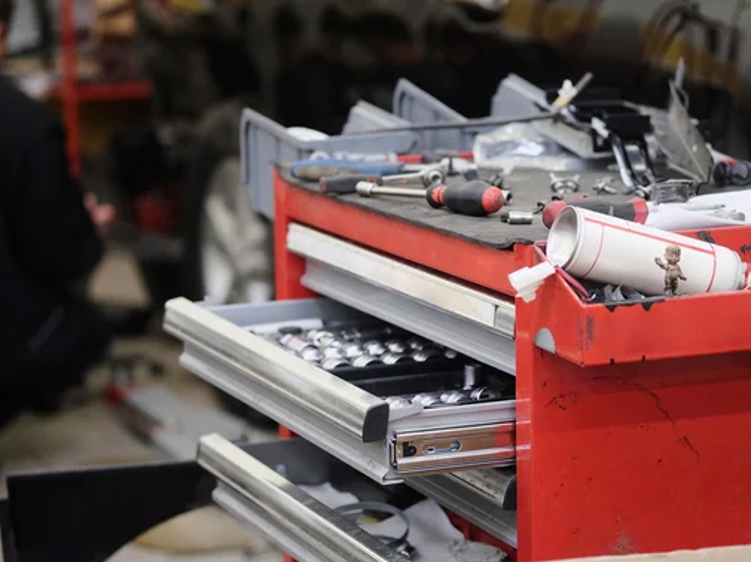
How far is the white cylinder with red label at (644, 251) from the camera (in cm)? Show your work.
Edges: (548, 234), (743, 287)
Real span: about 21.6 cm
Apparent span = sqrt((743 - 548)^2 + (287 - 234)^2) = 202 px
Focal length: about 2470 px
Distance = focal length * real span / apparent span = 2470 * 21.6 / 202 = 264.1 cm
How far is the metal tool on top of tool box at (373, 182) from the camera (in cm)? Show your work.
Edges: (319, 189), (442, 179)
Real span: about 16.0 cm
Apparent span = sqrt((442 - 319)^2 + (189 - 179)^2) = 123 px
Distance = focal length * real span / apparent span = 2470 * 16.0 / 123 = 321.3 cm
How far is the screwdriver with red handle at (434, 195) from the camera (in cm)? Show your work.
Edges: (356, 192), (509, 193)
Real span: about 18.4 cm
Apparent span = sqrt((509 - 356)^2 + (193 - 192)^2) = 153 px
Distance = focal length * real span / apparent span = 2470 * 18.4 / 153 = 297.0 cm
